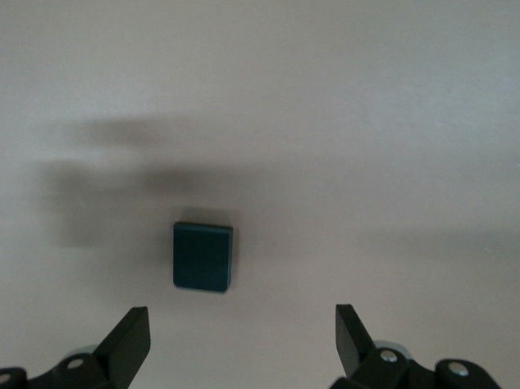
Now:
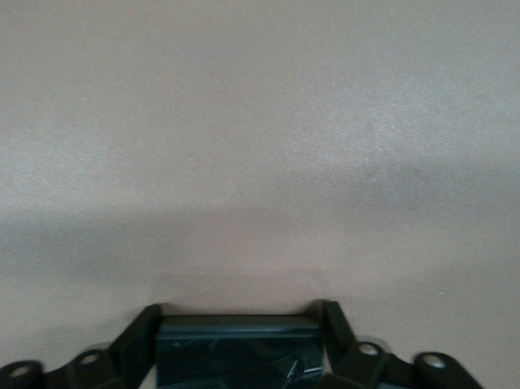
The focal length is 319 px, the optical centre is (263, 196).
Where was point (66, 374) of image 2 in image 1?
on the gripper
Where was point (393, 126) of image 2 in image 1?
[271, 159]
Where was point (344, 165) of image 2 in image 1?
[250, 172]
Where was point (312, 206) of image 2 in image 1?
[237, 187]
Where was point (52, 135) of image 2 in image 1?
[145, 150]
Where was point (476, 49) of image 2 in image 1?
[309, 131]
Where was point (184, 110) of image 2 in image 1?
[192, 145]
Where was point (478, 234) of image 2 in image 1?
[303, 206]
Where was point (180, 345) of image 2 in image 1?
[183, 230]
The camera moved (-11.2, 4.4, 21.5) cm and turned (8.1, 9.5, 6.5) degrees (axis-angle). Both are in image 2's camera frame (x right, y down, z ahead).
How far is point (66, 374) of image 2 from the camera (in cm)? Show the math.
Same point in image 1: it moves with the camera, so can't triangulate
Estimated depth ≈ 10.4 cm
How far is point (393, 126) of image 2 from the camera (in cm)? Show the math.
Same point in image 1: (271, 159)
Lens distortion: small
With the camera's turn undone = (271, 159) rotated by (-8.1, -9.5, -6.5) degrees = (216, 206)
Disparity in x = 216 − 393 = -177 px
Pixels from centre = 216 − 263 = -47 px
Depth = (focal length × move right − pixels from centre × move ahead) ÷ disparity = (319 × (-11.2) − (-47) × 21.5) ÷ (-177) = (-3572.8 − (-1010.5)) ÷ (-177) = -2562.3 ÷ (-177) = 14.5 cm
